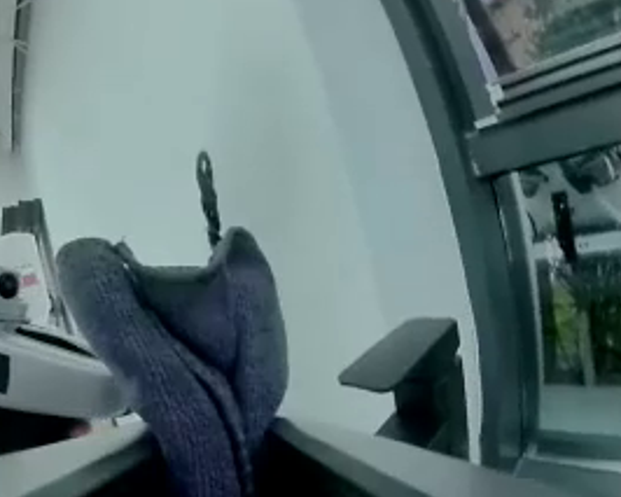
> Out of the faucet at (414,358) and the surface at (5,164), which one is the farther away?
The surface at (5,164), it's more distant.
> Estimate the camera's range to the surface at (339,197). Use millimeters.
That's 370 mm.
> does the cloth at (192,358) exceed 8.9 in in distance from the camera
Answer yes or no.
No.
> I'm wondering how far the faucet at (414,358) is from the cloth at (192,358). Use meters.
Just about 0.164 m.
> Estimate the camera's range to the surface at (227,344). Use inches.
Close to 3.8 in.
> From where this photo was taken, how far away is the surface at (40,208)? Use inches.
Around 91.2 in.
